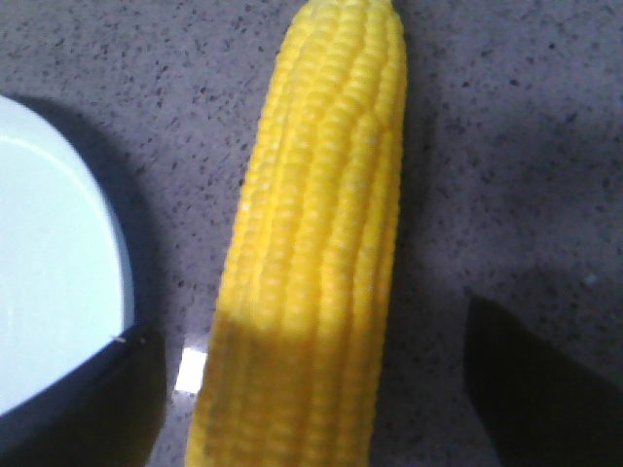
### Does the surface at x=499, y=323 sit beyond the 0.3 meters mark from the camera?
no

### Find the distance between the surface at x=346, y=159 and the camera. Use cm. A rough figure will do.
13 centimeters

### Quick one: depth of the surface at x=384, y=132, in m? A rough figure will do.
0.14 meters

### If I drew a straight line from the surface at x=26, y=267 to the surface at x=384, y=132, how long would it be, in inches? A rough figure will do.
6 inches

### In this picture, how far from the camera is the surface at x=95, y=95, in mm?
200 millimeters

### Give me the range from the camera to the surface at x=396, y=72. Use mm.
142 millimeters

